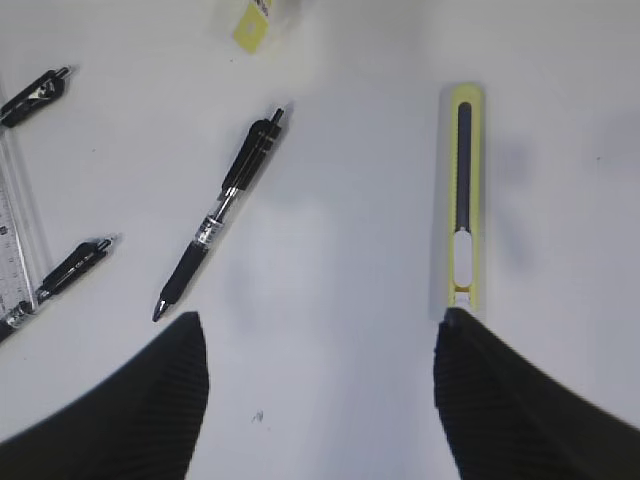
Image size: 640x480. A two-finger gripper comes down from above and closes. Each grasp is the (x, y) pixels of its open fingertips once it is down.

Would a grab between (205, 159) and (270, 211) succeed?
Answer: Yes

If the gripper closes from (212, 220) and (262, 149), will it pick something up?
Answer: No

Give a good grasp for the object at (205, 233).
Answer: [[186, 198], [252, 238]]

